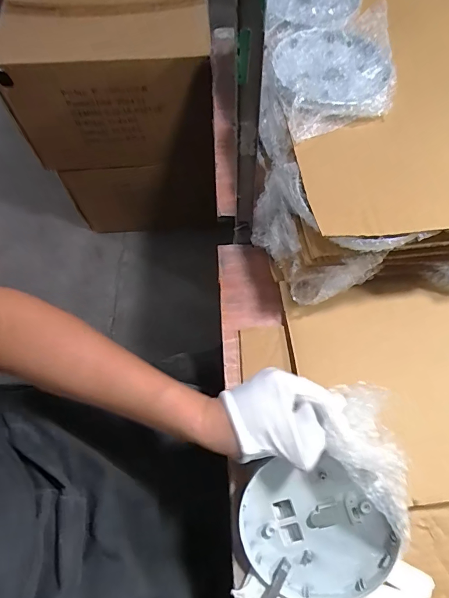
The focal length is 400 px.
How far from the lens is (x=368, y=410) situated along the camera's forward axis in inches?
13.59

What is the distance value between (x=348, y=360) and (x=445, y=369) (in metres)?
0.11

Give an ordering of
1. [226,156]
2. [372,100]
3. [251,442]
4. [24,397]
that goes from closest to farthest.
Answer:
[251,442], [372,100], [24,397], [226,156]

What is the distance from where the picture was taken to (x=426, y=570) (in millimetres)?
361

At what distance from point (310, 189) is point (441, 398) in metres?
0.27

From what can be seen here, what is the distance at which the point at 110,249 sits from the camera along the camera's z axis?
1265mm

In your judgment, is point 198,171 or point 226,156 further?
point 198,171

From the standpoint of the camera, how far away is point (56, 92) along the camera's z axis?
0.82 meters

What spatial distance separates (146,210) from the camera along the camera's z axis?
1.18 metres

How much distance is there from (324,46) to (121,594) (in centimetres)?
64.2

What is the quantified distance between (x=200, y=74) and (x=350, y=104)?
453 millimetres

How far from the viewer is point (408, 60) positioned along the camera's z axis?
0.43 meters

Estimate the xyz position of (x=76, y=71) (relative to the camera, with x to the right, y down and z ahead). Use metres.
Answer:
(-0.283, -0.438, 0.760)

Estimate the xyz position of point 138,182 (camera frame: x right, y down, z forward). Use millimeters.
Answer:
(-234, -318, 1082)

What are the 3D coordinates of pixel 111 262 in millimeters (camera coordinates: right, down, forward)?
(-359, -118, 1276)

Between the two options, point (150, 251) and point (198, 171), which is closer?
point (198, 171)

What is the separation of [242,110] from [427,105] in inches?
9.89

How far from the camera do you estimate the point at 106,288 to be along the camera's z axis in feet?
4.32

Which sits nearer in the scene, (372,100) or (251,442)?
(251,442)

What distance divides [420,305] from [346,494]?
22.9 cm

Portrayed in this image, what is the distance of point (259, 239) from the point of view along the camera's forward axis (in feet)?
1.57

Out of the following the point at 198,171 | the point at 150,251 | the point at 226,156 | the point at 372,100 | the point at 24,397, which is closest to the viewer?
the point at 372,100

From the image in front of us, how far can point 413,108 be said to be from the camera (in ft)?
1.40
